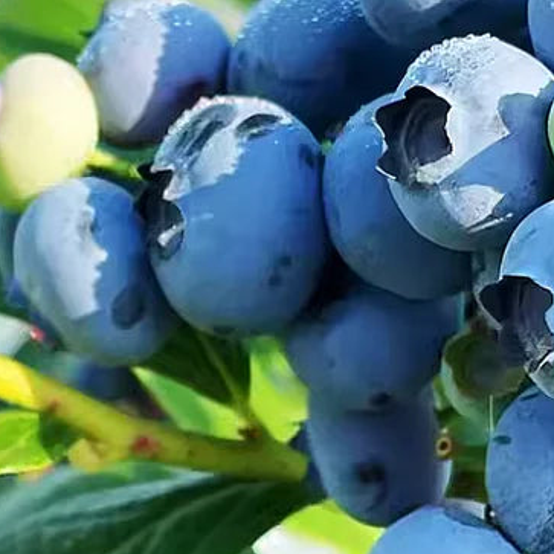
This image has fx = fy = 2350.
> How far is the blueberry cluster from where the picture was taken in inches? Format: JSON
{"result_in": 6.7}
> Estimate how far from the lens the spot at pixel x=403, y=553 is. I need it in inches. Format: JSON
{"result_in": 6.9}
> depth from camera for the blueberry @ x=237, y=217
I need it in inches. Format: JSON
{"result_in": 7.0}
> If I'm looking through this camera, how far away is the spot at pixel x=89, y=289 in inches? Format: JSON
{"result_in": 7.3}
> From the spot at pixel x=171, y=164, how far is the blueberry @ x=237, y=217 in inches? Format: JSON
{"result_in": 0.3}
